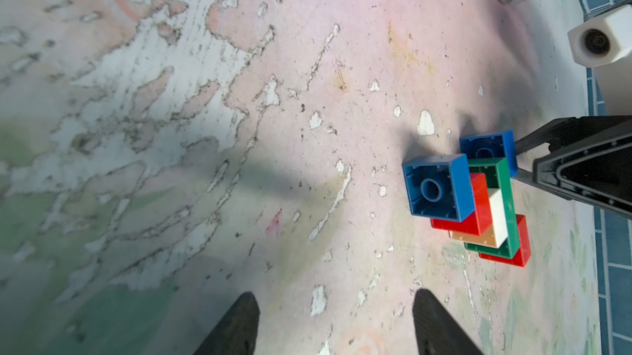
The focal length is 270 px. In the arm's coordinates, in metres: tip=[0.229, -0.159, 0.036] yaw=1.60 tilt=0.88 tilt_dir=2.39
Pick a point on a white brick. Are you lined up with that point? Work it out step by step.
White brick: pixel (498, 216)
Where the gripper would land if lowered straight down: (295, 273)
Offset right in the picture: about 0.128 m
Offset up in the picture: about 0.014 m
Picture right, in the arm's axes = (cos(yaw), sin(yaw)) = (cos(1.60), sin(1.60)) = (-0.029, 1.000)
Picture up, in the arm's axes = (-sin(yaw), cos(yaw)) = (-1.000, -0.029)
Move = offset right * picture right + offset up * picture up = 0.128 * (-0.029, 1.000) + 0.014 * (-1.000, -0.029) = (-0.018, 0.128) m
Target = tip + move = (0.229, -0.159) + (-0.018, 0.128) = (0.211, -0.031) m
Length of the move = sqrt((-0.018)^2 + 0.128^2) = 0.129 m
Lined up (within 0.02 m)? 0.129 >= 0.02, so no
